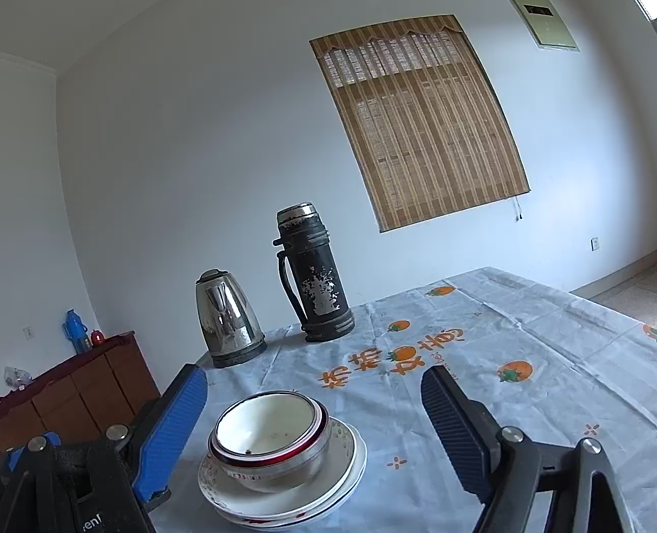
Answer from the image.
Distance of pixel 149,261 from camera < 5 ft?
No.
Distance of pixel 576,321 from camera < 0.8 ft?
No.
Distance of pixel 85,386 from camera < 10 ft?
Yes.
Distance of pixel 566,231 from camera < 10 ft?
Yes.
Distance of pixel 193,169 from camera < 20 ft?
Yes.
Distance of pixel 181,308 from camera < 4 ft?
No.
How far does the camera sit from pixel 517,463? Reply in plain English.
That's 0.2 ft.
